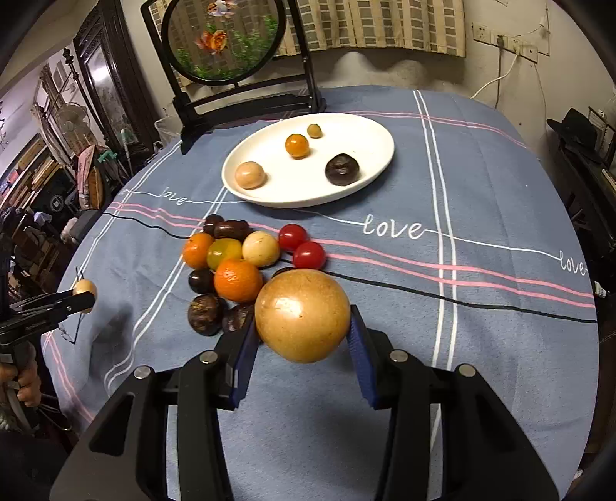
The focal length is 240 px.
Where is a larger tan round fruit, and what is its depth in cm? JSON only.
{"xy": [302, 316], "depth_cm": 9.7}
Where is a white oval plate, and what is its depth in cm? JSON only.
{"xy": [292, 185], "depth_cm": 31.2}
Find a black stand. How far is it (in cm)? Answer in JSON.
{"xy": [250, 111], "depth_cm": 47.0}
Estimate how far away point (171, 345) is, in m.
0.207
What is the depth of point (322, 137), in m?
0.381
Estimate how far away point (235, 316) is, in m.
0.199
